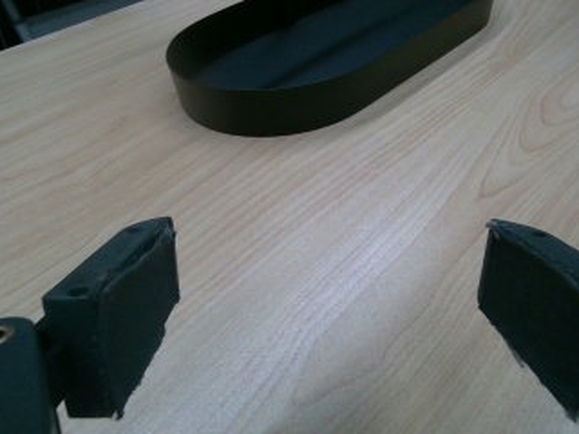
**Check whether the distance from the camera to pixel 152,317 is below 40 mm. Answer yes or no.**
No.

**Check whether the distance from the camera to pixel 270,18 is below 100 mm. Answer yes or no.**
No.

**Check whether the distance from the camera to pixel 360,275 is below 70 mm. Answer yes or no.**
No.

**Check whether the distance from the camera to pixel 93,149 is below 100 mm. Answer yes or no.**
No.

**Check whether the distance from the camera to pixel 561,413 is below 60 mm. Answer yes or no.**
No.

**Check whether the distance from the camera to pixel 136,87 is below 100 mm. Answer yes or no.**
No.

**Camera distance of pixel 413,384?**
129 mm.

